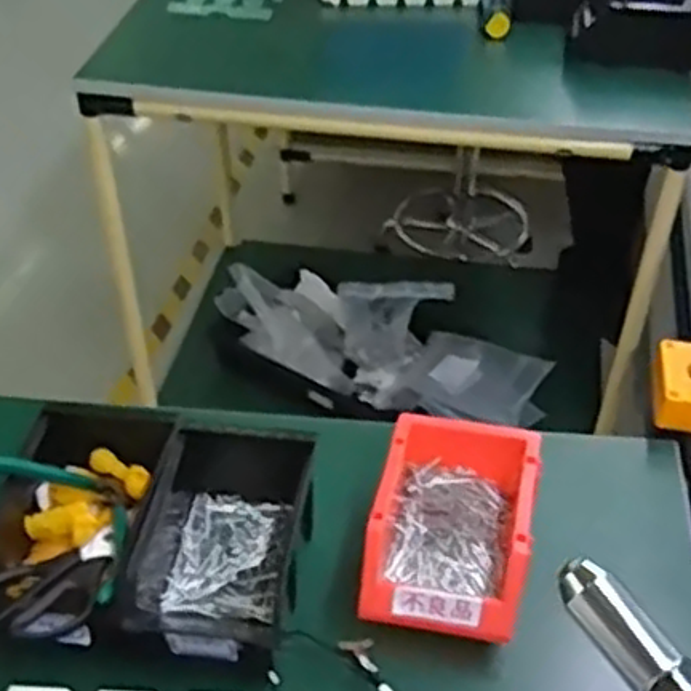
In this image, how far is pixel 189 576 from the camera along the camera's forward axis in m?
0.70

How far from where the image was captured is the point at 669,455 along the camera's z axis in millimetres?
816

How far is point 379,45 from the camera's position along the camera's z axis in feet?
5.32

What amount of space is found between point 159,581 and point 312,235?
232.0 centimetres

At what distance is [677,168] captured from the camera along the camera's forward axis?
4.389ft

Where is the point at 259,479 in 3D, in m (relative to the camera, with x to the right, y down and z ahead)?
(-0.074, 0.117, 0.823)

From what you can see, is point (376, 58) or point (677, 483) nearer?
point (677, 483)

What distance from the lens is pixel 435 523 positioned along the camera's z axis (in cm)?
69.5

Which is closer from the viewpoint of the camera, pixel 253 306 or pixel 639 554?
pixel 639 554

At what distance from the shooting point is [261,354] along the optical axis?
1.90 meters

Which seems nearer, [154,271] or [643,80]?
[643,80]

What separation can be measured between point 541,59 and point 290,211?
1464 millimetres

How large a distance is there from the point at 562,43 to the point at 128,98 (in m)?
0.64

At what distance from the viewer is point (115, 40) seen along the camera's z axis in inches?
60.15

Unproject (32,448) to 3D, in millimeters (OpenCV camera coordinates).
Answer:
(-234, 79, 720)

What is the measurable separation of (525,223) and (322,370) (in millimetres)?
914

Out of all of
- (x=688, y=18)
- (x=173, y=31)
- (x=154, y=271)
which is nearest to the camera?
(x=688, y=18)

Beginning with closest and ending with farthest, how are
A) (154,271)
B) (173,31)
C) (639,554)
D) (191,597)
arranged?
(191,597) < (639,554) < (173,31) < (154,271)

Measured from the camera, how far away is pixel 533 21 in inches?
61.64

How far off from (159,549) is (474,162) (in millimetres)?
2047

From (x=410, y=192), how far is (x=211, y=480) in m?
2.10

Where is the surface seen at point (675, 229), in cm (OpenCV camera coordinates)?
(47.2, -15.9, 141.2)

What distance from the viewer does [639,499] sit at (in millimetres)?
794
